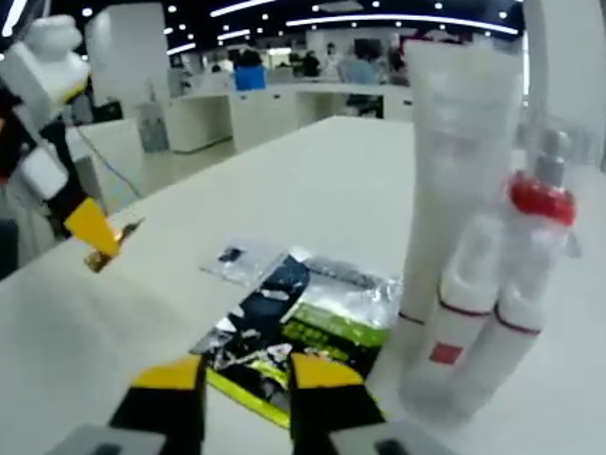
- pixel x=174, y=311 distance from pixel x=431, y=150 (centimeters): 22.6
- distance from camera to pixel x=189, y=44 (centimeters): 463.3
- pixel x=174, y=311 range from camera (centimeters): 23.0
